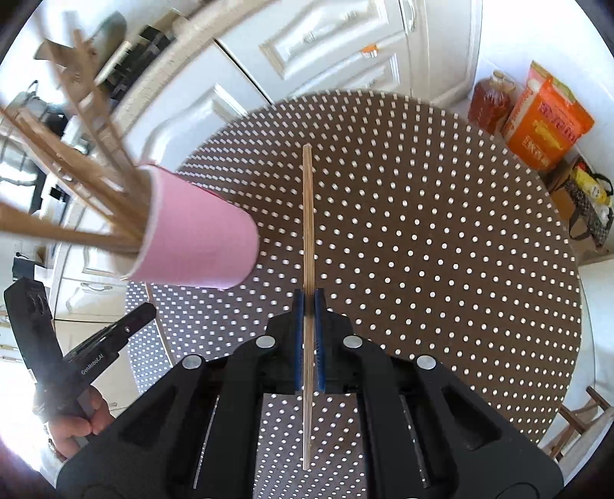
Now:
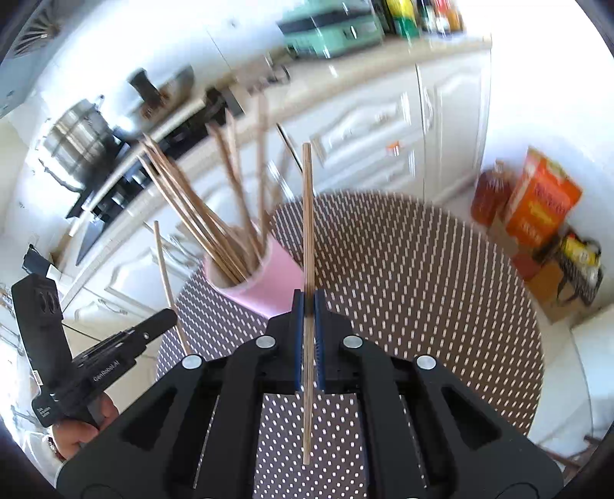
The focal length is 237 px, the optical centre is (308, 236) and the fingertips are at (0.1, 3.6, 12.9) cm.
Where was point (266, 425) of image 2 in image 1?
[265, 420]
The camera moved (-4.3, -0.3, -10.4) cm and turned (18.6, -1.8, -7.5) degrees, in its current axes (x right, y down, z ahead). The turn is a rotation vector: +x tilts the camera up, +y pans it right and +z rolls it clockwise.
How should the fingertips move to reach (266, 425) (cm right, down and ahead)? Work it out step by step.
In image 1: (265, 420)
Lens distortion: noticeable, but triangulation still works here
Without the rotation = (265, 420) rotated by (-18.6, 1.8, 7.5) degrees = (217, 578)
Parallax in y = 578 − 425 = 153 px
Pixels from centre = 578 − 236 = 342 px
Depth = (focal length × move down − pixels from centre × move ahead) / parallax = (237 × (-0.3) − 342 × (-10.4)) / 153 = (-71.1 − (-3556.8)) / 153 = 3485.7 / 153 = 22.8 cm
Right of the camera ≈ -5.4 cm
Down from the camera ≈ 24.3 cm
From the fingertips = (right, down, depth) − fingertips = (-5.4, 24.3, 22.8) − (0.1, 3.6, 12.9) = (-5.5, 20.7, 9.9) cm
Between the fingers? no
